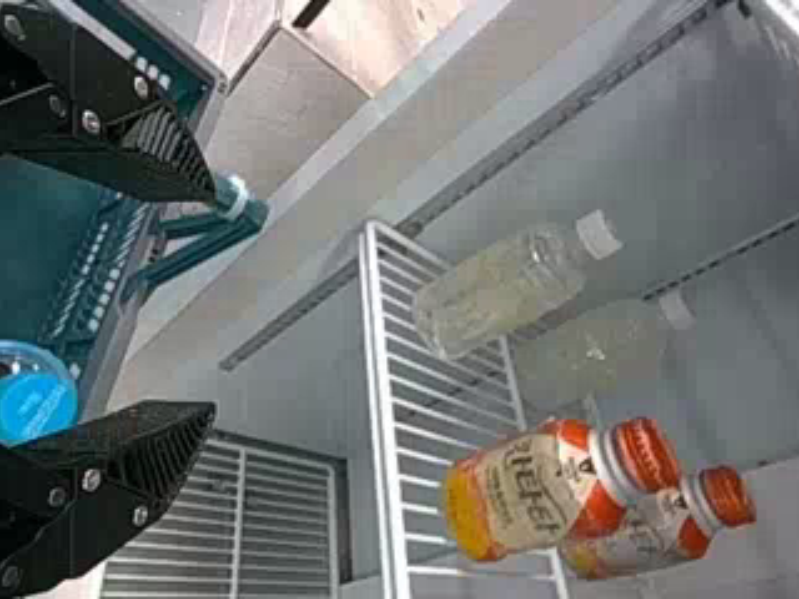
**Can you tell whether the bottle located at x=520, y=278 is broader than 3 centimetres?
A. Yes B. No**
A

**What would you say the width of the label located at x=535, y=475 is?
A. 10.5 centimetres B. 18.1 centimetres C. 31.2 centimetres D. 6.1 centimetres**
D

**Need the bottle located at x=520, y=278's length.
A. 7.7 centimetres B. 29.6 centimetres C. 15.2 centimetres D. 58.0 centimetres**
C

